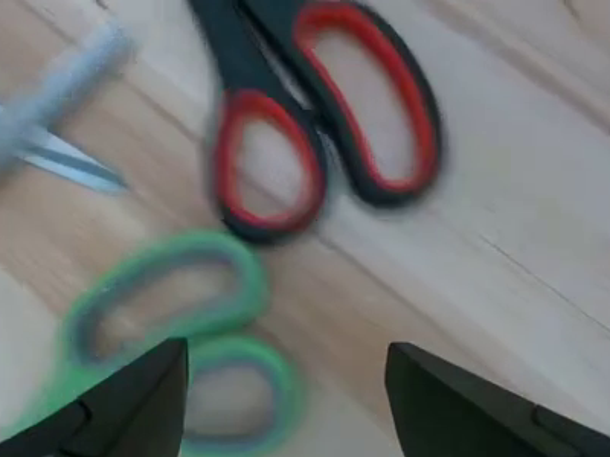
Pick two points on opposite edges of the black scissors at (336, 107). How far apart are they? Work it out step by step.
True span: about 6.5 cm
Edge pixels: (222, 122), (432, 96)
Apparent span = sqrt((432 - 222)^2 + (122 - 96)^2) = 212 px
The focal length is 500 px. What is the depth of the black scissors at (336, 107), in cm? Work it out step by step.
Distance = focal length * true span / apparent span = 500 * 6.5 / 212 = 15.3 cm
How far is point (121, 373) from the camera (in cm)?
8.7
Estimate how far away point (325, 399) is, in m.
0.162
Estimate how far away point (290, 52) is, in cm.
15.5
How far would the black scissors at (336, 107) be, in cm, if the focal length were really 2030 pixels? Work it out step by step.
Distance = focal length * true span / apparent span = 2030 * 6.5 / 212 = 62.2 cm
